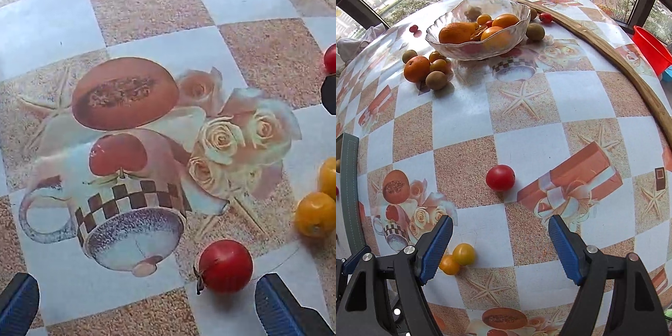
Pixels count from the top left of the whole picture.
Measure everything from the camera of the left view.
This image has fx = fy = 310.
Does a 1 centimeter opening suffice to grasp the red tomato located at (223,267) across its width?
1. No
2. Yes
1
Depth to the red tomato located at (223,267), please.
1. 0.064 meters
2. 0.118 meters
2
